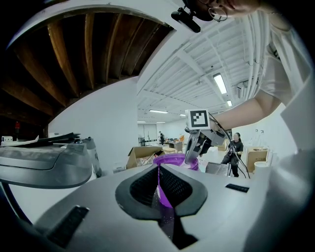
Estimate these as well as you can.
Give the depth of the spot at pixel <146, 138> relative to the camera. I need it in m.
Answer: Somewhere near 4.633 meters.
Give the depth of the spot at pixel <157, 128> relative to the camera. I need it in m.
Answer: Somewhere near 5.007 meters.
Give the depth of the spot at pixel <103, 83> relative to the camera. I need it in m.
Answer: Somewhere near 1.097 meters.
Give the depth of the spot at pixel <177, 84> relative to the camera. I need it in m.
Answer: Somewhere near 2.181 meters.
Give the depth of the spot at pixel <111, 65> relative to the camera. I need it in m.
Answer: Somewhere near 0.890 meters.
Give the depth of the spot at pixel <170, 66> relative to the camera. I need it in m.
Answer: Somewhere near 1.463 meters.
